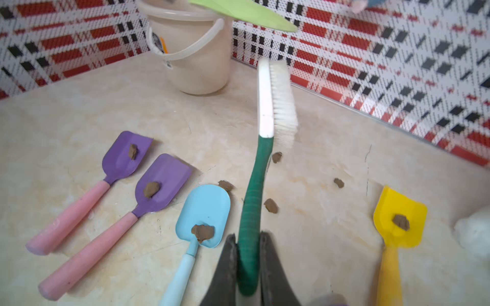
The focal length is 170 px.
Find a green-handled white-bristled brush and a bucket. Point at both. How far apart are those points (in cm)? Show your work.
Green-handled white-bristled brush: at (278, 120), depth: about 12.5 cm
Bucket: at (187, 33), depth: about 33.9 cm
Offset across the image: about 24.0 cm
Depth offset = 33.9 - 12.5 = 21.4 cm
Distance = sqrt(offset across the image^2 + depth offset^2) = sqrt(24.0^2 + 21.4^2) = 32.2 cm
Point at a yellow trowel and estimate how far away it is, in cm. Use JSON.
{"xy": [400, 215], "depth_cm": 28.4}
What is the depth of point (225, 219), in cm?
25.5
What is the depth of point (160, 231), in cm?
25.5
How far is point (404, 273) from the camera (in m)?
0.245
